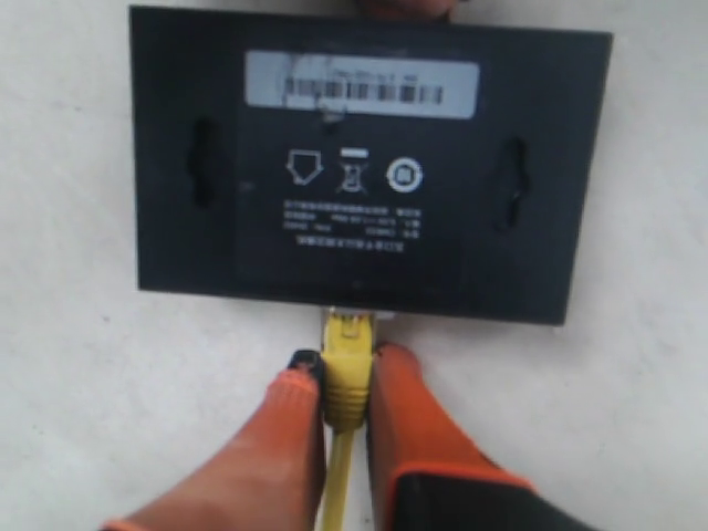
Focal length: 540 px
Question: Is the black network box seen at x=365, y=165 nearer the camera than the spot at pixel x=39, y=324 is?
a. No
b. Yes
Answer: b.

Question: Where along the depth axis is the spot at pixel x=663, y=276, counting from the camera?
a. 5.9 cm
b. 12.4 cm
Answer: b.

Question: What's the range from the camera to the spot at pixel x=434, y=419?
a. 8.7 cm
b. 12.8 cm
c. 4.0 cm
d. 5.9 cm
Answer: a.

